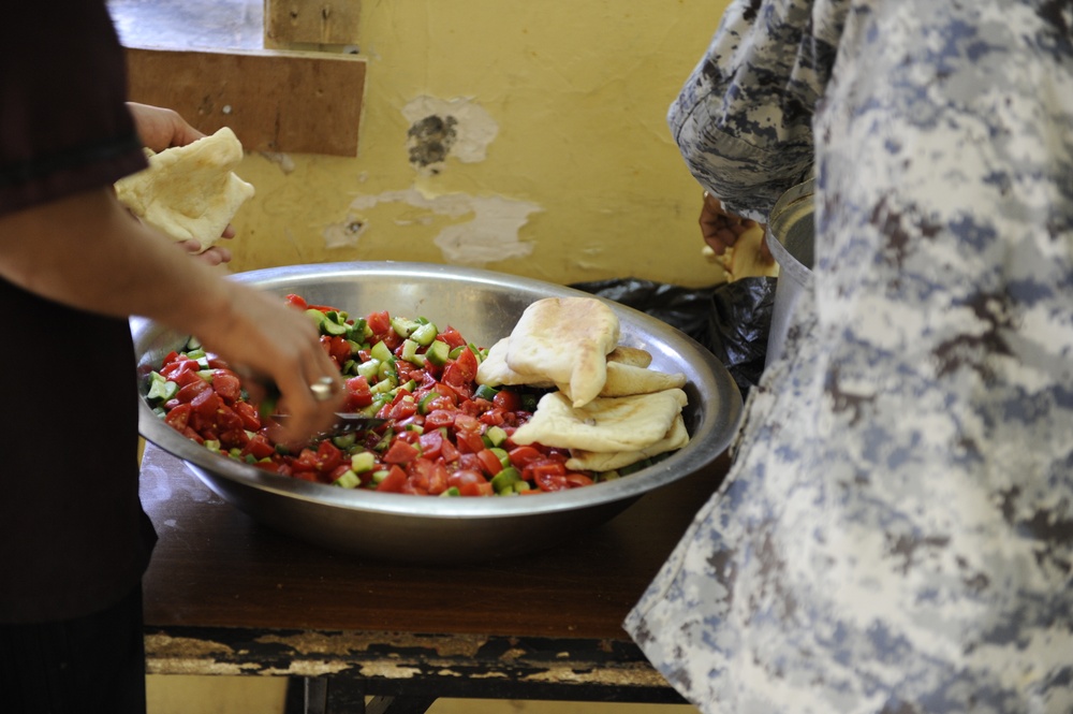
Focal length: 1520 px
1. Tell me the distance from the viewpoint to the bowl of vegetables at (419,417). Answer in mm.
Measured from the camera, the bowl of vegetables at (419,417) is 1539 mm away.
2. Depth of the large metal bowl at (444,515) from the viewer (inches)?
The distance from the camera to the large metal bowl at (444,515) is 52.0 in.
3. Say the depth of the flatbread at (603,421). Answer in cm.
The flatbread at (603,421) has a depth from the camera of 150.3 cm.
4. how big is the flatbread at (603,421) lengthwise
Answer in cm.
The span of the flatbread at (603,421) along its longest direction is 16.3 cm.
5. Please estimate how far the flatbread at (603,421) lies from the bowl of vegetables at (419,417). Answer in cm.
Taking depth into account, the flatbread at (603,421) and the bowl of vegetables at (419,417) are 18.8 cm apart.
